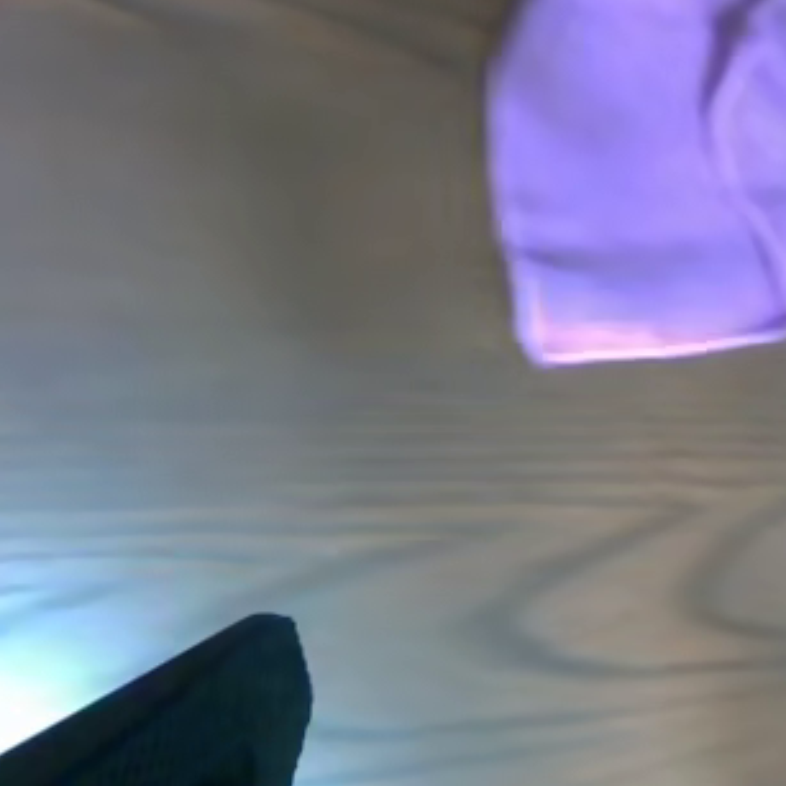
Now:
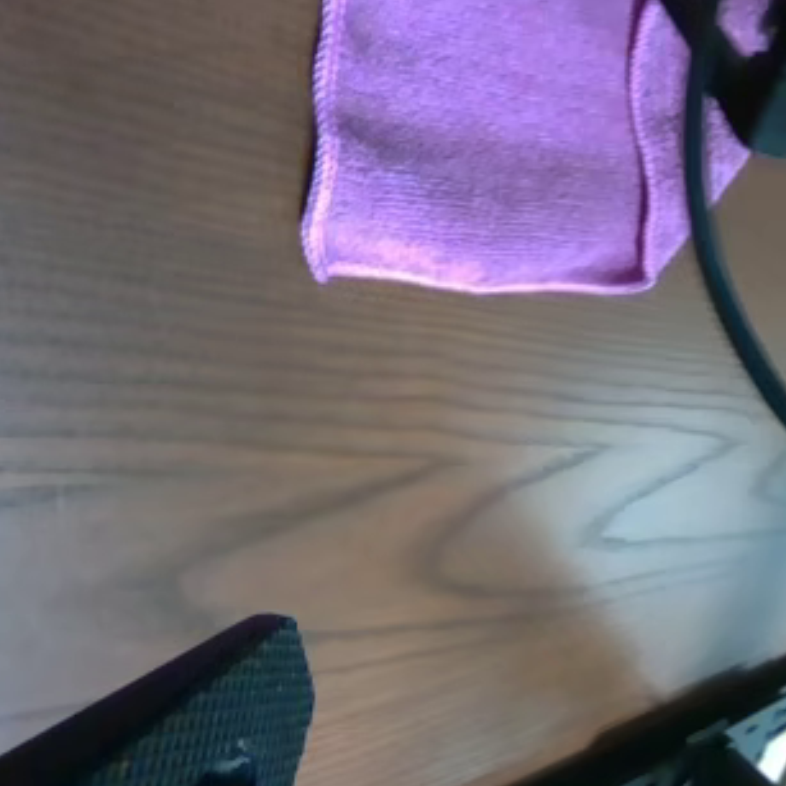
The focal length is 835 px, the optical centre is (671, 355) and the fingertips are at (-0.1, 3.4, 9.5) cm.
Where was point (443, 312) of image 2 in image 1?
[644, 378]
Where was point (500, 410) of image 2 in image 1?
[719, 455]
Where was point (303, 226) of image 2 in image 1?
[517, 330]
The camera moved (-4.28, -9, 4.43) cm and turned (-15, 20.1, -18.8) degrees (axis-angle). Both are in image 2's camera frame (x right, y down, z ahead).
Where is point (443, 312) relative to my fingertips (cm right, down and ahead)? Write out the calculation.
Same point in image 1: (644, 378)
Lens distortion: small
Corrected for the turn = (644, 378) rotated by (15, -20.1, 18.8) degrees = (365, 87)
Disparity in y = 87 - 312 = -225 px
Pixels from centre = 87 - 355 = -268 px
Depth = (focal length · move down - pixels from centre · move ahead) / disparity = (835 · (-9) - (-268) · 4.43) / (-225) = (-7515 - (-1187.24)) / (-225) = -6327.76 / (-225) = 28.1 cm
Right of the camera = (x - centre x) · depth / focal length = (443 - 671) · 28.1 / 835 = -7.7 cm
Down from the camera = (y - centre y) · depth / focal length = (312 - 355) · 28.1 / 835 = -1.4 cm
Offset = (right, down, depth) - fingertips = (-7.7, -1.4, 28.1) - (-0.1, 3.4, 9.5) = (-7.6, -4.8, 18.6) cm
Would the fingertips close on that exact spot? no
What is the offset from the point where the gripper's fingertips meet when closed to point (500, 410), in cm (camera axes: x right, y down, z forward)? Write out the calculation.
Same point in image 1: (719, 455)
Lens distortion: small
Corrected for the turn = (719, 455) rotated by (15, -20.1, 18.8) degrees = (422, 197)
Disparity in y = 197 - 410 = -213 px
Pixels from centre = 197 - 355 = -158 px
Depth = (focal length · move down - pixels from centre · move ahead) / disparity = (835 · (-9) - (-158) · 4.43) / (-213) = (-7515 - (-699.94)) / (-213) = -6815.06 / (-213) = 32.0 cm
Right of the camera = (x - centre x) · depth / focal length = (500 - 671) · 32.0 / 835 = -6.6 cm
Down from the camera = (y - centre y) · depth / focal length = (410 - 355) · 32.0 / 835 = 2.1 cm
Offset = (right, down, depth) - fingertips = (-6.6, 2.1, 32.0) - (-0.1, 3.4, 9.5) = (-6.5, -1.3, 22.5) cm
Would the fingertips close on that exact spot? no
